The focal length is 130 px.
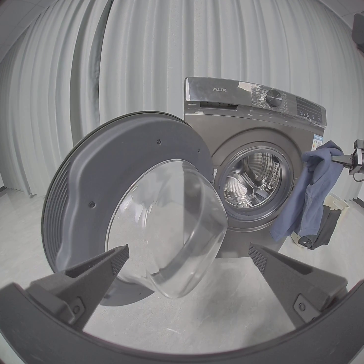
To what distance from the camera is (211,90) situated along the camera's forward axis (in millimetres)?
333

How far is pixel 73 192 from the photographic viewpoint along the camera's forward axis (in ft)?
0.378

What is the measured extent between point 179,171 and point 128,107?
855mm

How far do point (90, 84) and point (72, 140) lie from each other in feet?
1.445

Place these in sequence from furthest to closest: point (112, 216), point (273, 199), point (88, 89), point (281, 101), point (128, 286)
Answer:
point (88, 89) > point (273, 199) > point (281, 101) > point (128, 286) > point (112, 216)

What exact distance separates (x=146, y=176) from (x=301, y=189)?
0.431 metres

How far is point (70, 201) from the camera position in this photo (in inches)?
4.53

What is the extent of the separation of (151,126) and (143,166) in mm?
61

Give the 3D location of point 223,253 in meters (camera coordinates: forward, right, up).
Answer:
(0.611, 0.221, -0.382)

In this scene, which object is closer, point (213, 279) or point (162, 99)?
point (213, 279)

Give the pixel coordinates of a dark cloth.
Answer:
(327, 228)

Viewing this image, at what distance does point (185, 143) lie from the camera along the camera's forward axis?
24.7 centimetres

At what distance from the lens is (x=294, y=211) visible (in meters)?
0.313

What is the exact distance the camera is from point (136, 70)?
2.249 ft

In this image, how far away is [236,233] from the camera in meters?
0.548

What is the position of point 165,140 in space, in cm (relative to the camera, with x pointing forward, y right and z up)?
(20.3, -2.7, 6.9)

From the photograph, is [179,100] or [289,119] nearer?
[289,119]

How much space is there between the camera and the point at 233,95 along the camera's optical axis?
1.083 ft
